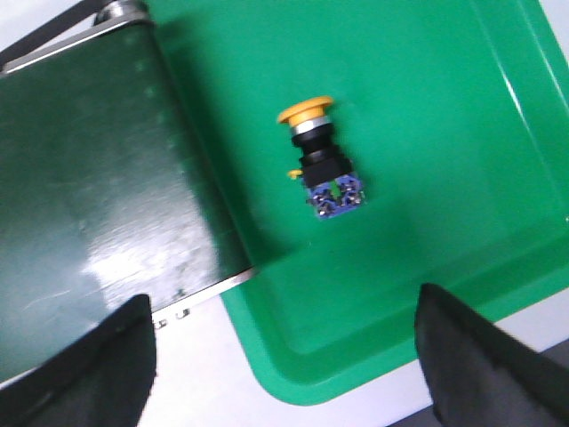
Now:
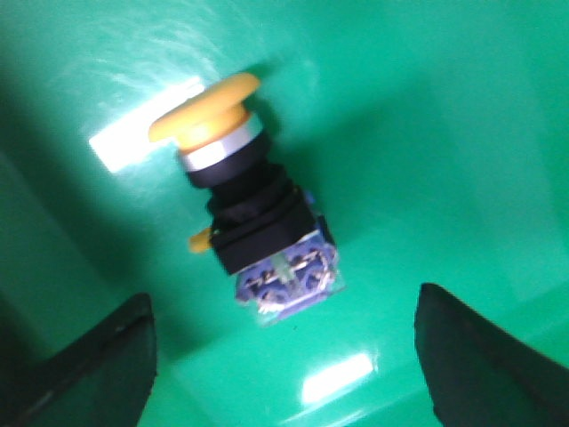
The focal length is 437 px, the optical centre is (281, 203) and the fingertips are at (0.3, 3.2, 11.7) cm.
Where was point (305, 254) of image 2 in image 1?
[346, 183]
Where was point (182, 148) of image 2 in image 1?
[293, 125]
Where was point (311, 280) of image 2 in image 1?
[348, 200]
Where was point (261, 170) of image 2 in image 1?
[326, 141]
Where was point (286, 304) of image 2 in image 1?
[334, 210]
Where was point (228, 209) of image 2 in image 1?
[310, 154]
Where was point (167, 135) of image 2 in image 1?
[287, 117]
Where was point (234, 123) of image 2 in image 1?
[318, 115]
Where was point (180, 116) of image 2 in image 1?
[296, 107]
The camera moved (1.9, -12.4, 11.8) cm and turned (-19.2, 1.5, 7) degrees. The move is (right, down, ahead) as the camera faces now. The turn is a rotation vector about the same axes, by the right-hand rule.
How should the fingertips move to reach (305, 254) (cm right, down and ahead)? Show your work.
Match in image 1: (346, 183)
Lens distortion: small
Corrected for the turn = (346, 183) rotated by (19.2, -1.5, -7) degrees = (326, 21)
Shift in y = 21 - 254 = -233 px
Pixels from centre = 21 - 203 = -182 px
Depth = (focal length · move down - pixels from centre · move ahead) / shift = (437 · (-12.4) - (-182) · 11.8) / (-233) = (-5418.8 - (-2147.6)) / (-233) = -3271.2 / (-233) = 14.0 cm
Right of the camera = (x - centre x) · depth / focal length = (305 - 281) · 14.0 / 437 = 0.8 cm
Down from the camera = (y - centre y) · depth / focal length = (254 - 203) · 14.0 / 437 = 1.6 cm
Offset = (right, down, depth) - fingertips = (0.8, 1.6, 14.0) - (0.3, 3.2, 11.7) = (0.5, -1.6, 2.3) cm
Between the fingers? no
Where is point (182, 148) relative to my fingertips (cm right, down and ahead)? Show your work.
Match in image 1: (293, 125)
Lens distortion: small
Corrected for the turn = (293, 125) rotated by (19.2, -1.5, -7) degrees = (262, -42)
Shift in y = -42 - 148 = -190 px
Pixels from centre = -42 - 203 = -245 px
Depth = (focal length · move down - pixels from centre · move ahead) / shift = (437 · (-12.4) - (-245) · 11.8) / (-190) = (-5418.8 - (-2891)) / (-190) = -2527.8 / (-190) = 13.3 cm
Right of the camera = (x - centre x) · depth / focal length = (182 - 281) · 13.3 / 437 = -3.0 cm
Down from the camera = (y - centre y) · depth / focal length = (148 - 203) · 13.3 / 437 = -1.7 cm
Offset = (right, down, depth) - fingertips = (-3.0, -1.7, 13.3) - (0.3, 3.2, 11.7) = (-3.3, -4.9, 1.6) cm
Between the fingers? no
